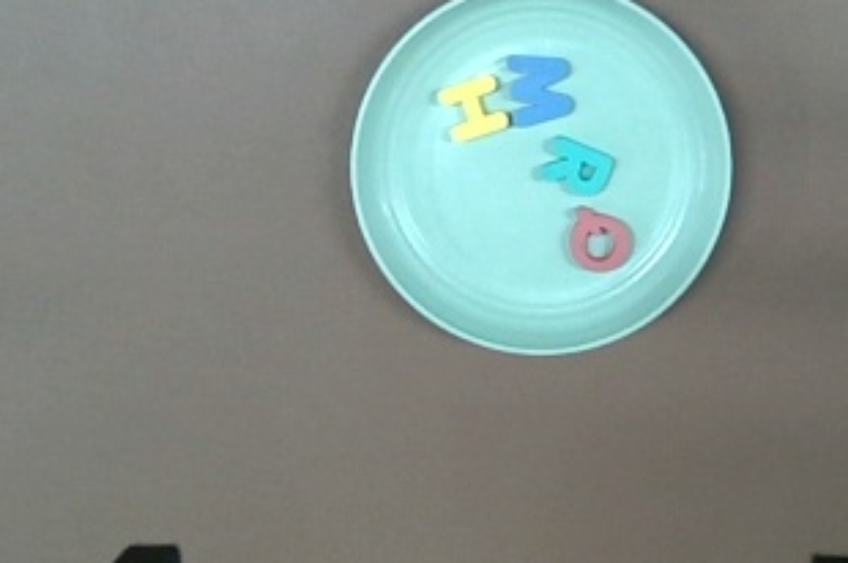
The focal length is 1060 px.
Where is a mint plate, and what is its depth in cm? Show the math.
Pixel: (471, 258)
Edge pixels: (351, 166), (731, 166)
Span in pixels = 731 - 351 = 380 px
Real span ≈ 20.0 cm
Distance from the camera = focal length · real span / span in pixels = 1060 · 20.0 / 380 = 55.8 cm
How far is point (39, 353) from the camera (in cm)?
59.8
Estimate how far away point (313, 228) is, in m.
0.587
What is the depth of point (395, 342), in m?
0.601
